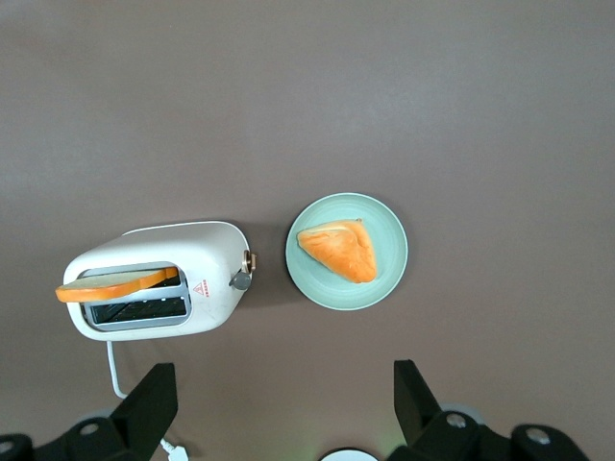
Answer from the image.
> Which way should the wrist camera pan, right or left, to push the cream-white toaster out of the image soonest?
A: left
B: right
B: right
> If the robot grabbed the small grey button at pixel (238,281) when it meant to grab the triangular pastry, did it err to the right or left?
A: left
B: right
A: left
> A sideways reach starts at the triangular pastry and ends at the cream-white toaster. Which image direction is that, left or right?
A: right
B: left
B: left
